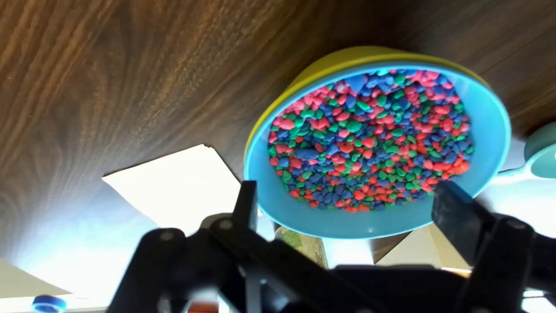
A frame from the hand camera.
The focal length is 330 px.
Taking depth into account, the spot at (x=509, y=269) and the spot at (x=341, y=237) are 20.7 cm apart.
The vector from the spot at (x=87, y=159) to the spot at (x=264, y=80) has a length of 19.4 cm.
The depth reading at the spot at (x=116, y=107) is 27.4 cm.
